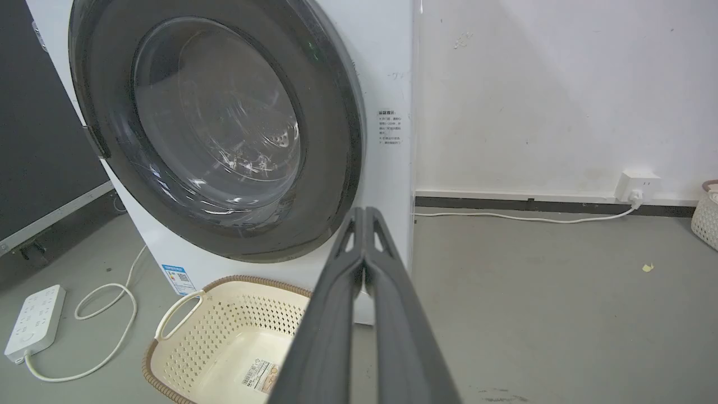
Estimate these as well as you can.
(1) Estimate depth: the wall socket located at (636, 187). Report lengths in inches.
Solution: 31.5 in
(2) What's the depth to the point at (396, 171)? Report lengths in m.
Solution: 0.398 m
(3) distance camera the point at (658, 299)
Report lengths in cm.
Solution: 61.1 cm
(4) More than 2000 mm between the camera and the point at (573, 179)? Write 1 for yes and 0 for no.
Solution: 0
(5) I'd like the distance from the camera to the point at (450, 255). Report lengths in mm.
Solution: 810 mm
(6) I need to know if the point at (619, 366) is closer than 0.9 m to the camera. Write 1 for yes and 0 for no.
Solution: 1
